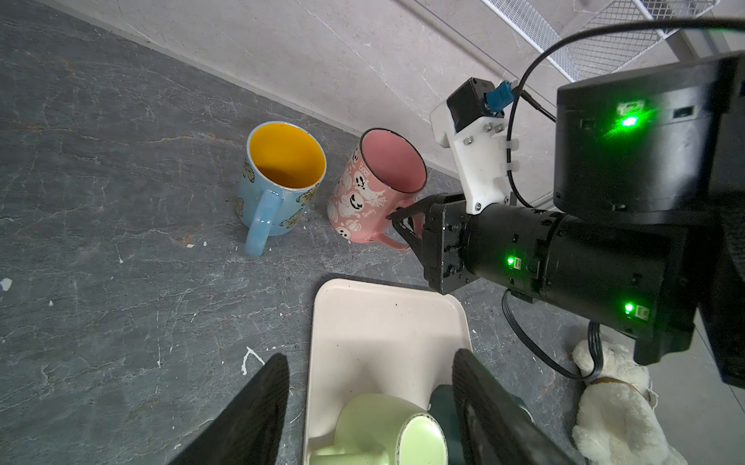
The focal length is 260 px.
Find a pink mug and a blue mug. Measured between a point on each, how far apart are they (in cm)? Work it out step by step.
Pink mug: at (377, 180), depth ≈ 26.3 cm
Blue mug: at (278, 189), depth ≈ 26.0 cm
Offset across the image ≈ 10.0 cm
Depth offset = 26.3 - 26.0 = 0.3 cm
Distance = sqrt(offset across the image^2 + depth offset^2) = sqrt(10.0^2 + 0.3^2) = 10.0 cm
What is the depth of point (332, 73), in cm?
45.7
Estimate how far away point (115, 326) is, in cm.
24.0
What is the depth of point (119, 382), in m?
0.227
